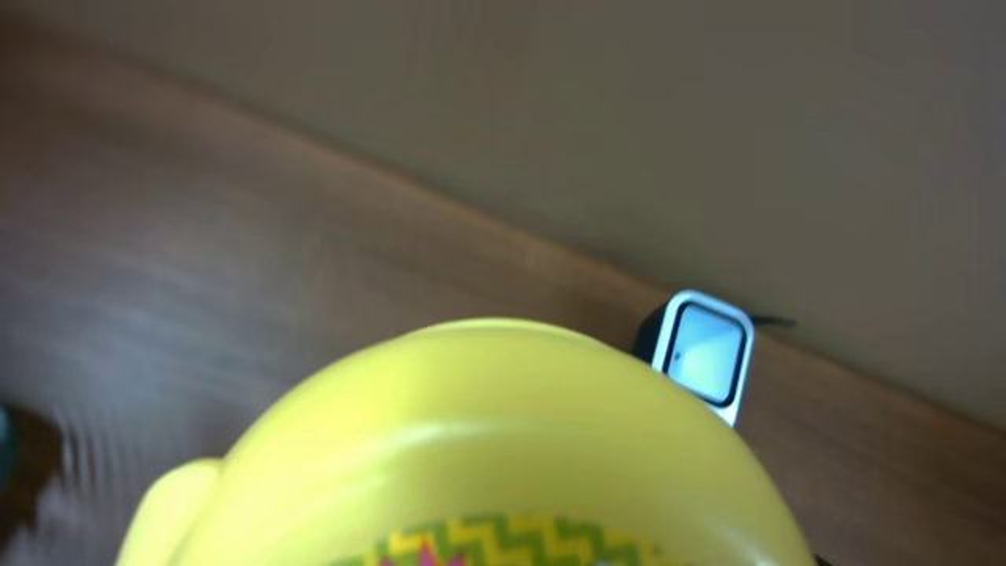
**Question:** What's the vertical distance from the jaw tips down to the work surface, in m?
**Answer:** 0.332 metres.

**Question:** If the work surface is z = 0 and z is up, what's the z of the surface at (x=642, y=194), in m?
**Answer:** 0.094 metres.

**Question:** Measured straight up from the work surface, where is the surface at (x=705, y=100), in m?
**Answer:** 0.207 metres.

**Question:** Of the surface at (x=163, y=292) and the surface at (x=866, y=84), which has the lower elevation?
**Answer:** The surface at (x=163, y=292).

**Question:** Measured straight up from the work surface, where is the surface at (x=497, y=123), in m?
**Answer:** 0.100 metres.

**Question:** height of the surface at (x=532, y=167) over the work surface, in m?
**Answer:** 0.068 metres.

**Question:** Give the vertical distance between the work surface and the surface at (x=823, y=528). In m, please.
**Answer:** 0.000 metres.

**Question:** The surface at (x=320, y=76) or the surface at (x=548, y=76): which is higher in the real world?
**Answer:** The surface at (x=548, y=76).

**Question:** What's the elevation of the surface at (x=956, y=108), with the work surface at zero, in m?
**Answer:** 0.280 metres.

